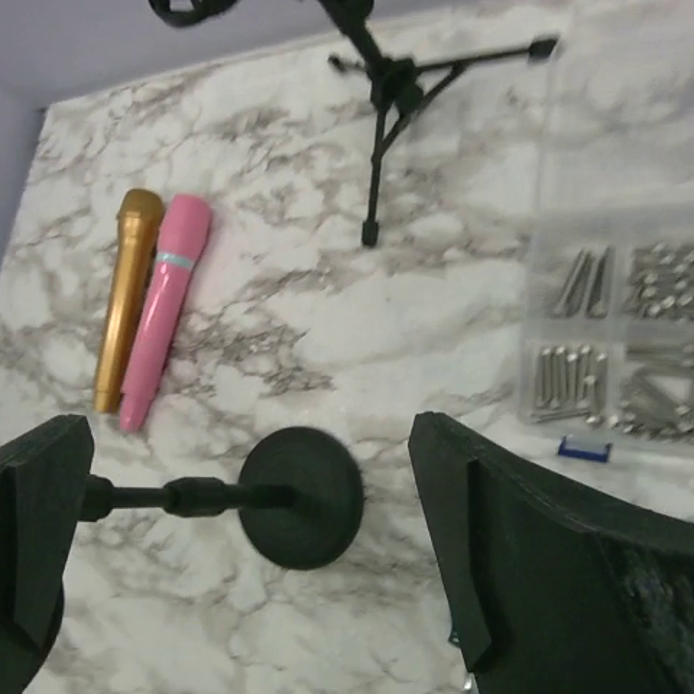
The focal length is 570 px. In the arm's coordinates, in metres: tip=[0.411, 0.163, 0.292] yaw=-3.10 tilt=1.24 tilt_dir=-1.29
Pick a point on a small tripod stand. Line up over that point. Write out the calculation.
Small tripod stand: pixel (393, 75)
Where the gripper would land: (518, 481)
Offset right in the image ≈ -0.032 m
Offset up in the image ≈ 0.293 m
Image right, in the arm's axes = (cos(yaw), sin(yaw)) = (cos(-3.10), sin(-3.10)) = (-0.999, -0.042)
Image up, in the arm's axes = (-sin(yaw), cos(yaw)) = (0.042, -0.999)
Move = offset right * image right + offset up * image up = -0.032 * (-0.999, -0.042) + 0.293 * (0.042, -0.999) = (0.044, -0.291) m
Target = tip + move = (0.411, 0.163) + (0.044, -0.291) = (0.455, -0.128) m
Length of the move = sqrt(0.044^2 + (-0.291)^2) = 0.294 m
Lined up to begin with (within 0.02 m)? 0.294 >= 0.02, so no
